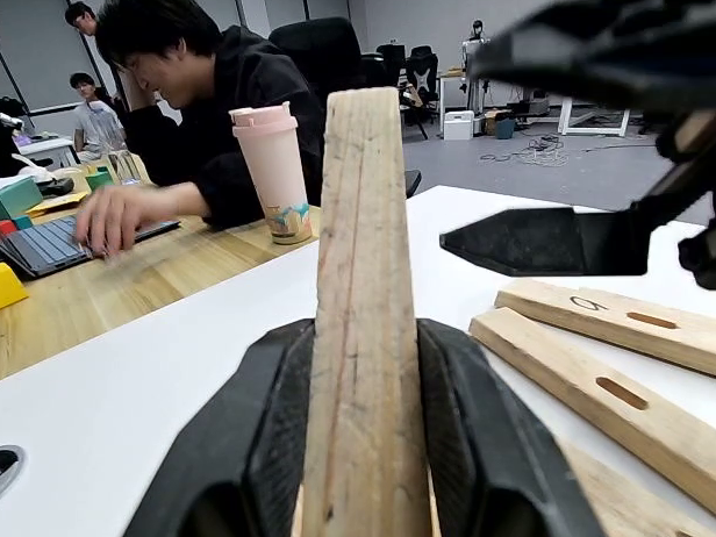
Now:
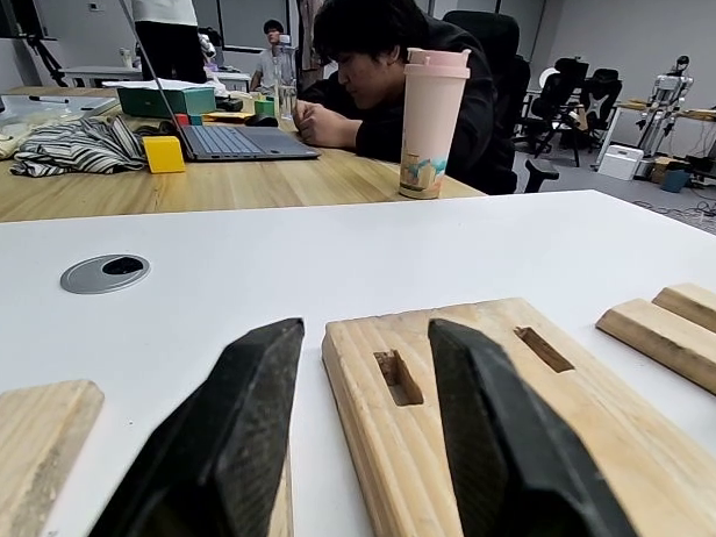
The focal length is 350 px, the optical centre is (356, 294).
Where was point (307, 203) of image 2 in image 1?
[185, 291]
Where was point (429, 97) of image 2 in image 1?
[267, 153]
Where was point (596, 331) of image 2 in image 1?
hidden
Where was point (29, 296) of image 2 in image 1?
out of view
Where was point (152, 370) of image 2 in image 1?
out of view
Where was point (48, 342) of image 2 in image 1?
out of view
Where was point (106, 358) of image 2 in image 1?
out of view
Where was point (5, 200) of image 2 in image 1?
out of view
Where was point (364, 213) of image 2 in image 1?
[244, 285]
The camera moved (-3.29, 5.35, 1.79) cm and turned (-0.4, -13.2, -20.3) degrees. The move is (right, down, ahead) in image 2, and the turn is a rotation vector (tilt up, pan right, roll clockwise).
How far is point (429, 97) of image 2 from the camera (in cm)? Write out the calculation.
In image 1: (267, 153)
Lens distortion: small
Corrected for the turn = (267, 153) rotated by (0.4, 13.2, 20.3) degrees = (401, 144)
Shift in y = 144 − 97 = 47 px
Pixels from centre = 144 − 294 = -150 px
Depth = (focal length × move down − pixels from centre × move ahead) / shift = (350 × 5.35 − (-150) × 1.79) / 47 = (1872.5 − (-268.5)) / 47 = 2141 / 47 = 45.6 cm
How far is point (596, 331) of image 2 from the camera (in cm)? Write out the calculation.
In image 1: hidden, so can't triangulate
Depth ≈ 25.9 cm
